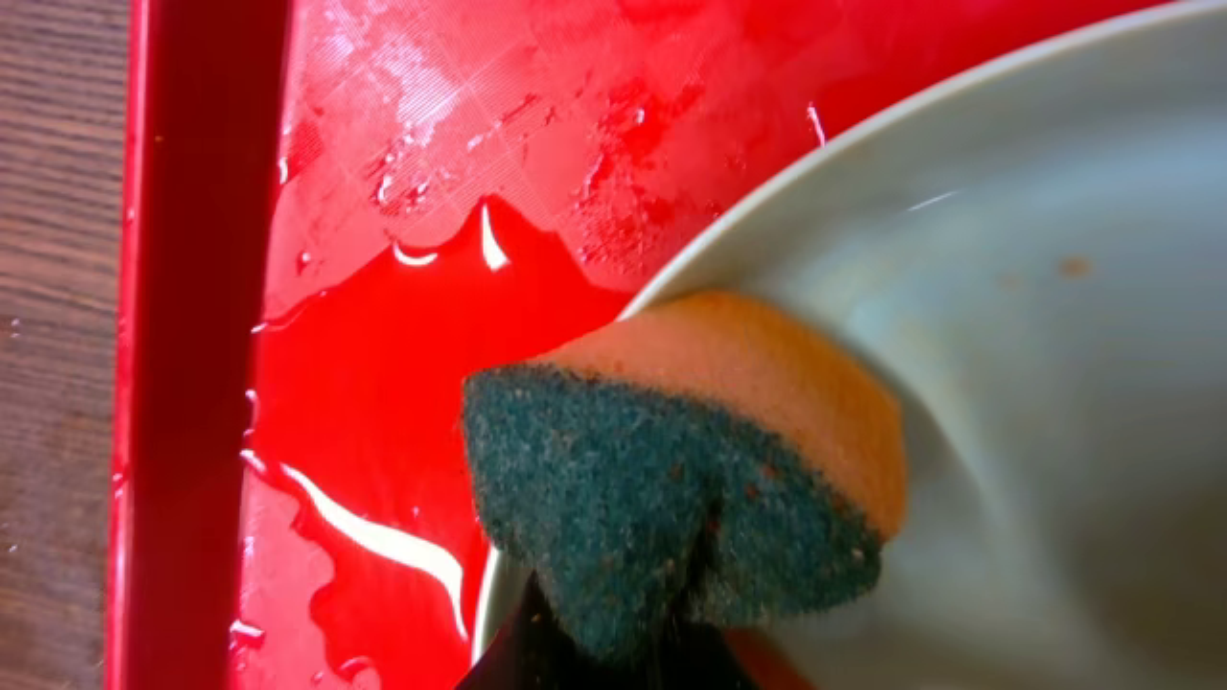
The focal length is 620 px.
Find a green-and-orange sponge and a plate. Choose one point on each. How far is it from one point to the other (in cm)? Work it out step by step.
Green-and-orange sponge: pixel (687, 443), depth ≈ 6.6 cm
Plate: pixel (990, 238), depth ≈ 8.0 cm
Offset in the image plane ≈ 4.7 cm
Depth offset = 8.0 − 6.6 = 1.4 cm
Distance = √(offset in the image plane² + depth offset²) = √(4.7² + 1.4²) = 4.9 cm
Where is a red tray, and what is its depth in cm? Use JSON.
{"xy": [428, 169], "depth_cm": 10.1}
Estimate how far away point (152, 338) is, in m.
0.101
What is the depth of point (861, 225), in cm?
8.2
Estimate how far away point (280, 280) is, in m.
0.109
